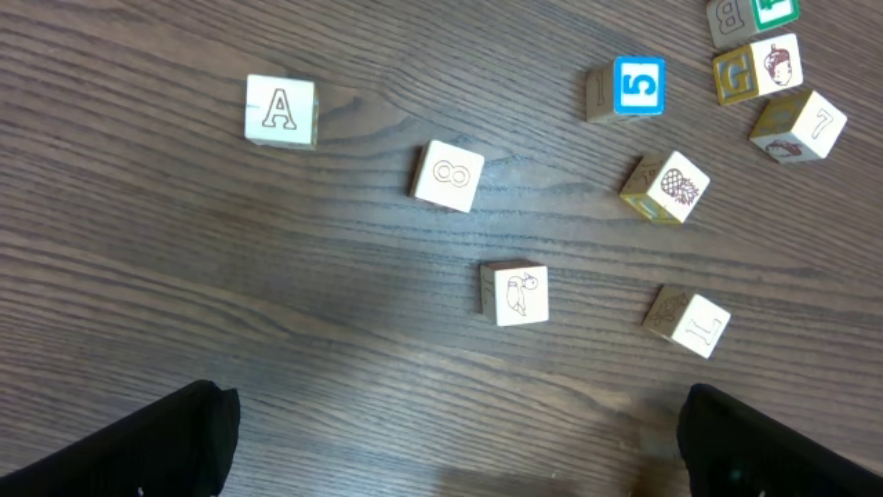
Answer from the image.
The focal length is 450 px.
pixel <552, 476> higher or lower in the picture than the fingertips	lower
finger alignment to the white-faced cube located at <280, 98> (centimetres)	7.6 left and 4.4 up
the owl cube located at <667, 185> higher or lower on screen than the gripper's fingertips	higher
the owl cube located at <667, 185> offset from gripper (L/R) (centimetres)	12.6 right
